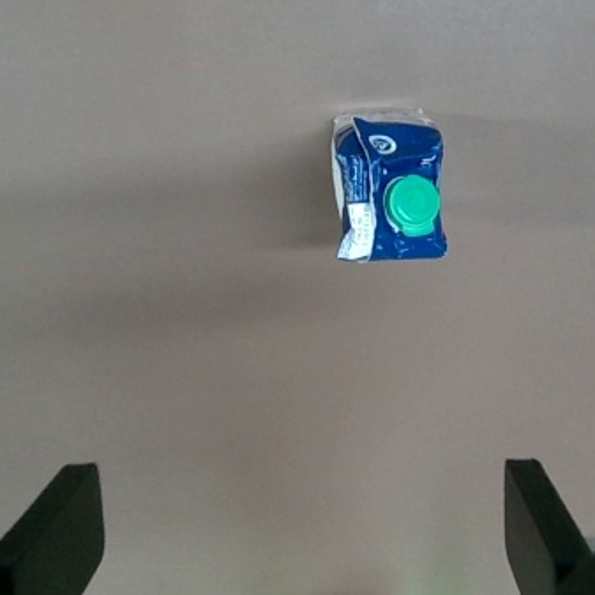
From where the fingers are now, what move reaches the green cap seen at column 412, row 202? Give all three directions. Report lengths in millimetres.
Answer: 50 mm to the right; 45 mm up; 239 mm forward.
